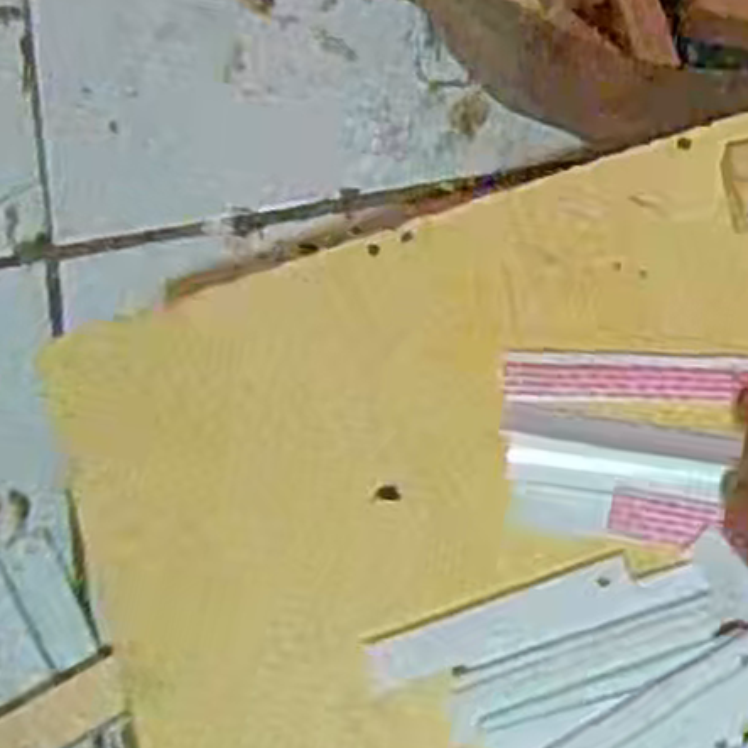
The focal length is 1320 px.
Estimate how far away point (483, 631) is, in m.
0.40
